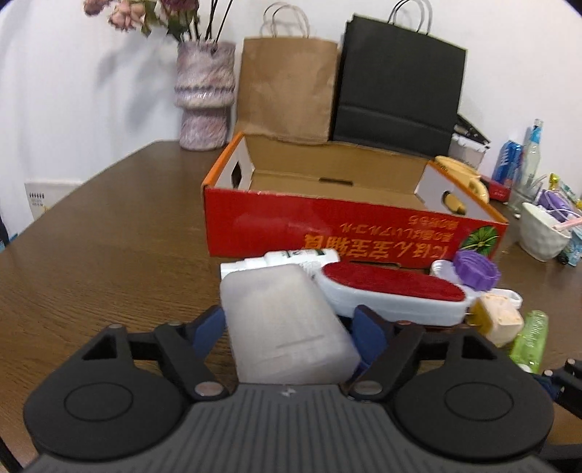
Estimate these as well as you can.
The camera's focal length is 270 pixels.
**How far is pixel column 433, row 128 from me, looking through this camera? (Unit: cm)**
46.7

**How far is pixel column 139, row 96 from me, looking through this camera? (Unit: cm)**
56.7

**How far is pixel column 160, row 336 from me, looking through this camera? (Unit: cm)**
8.5

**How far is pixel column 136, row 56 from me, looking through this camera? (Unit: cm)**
50.3

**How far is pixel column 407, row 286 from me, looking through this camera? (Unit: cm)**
18.5

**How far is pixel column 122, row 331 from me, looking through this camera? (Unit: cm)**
8.3

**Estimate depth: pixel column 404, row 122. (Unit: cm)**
47.1

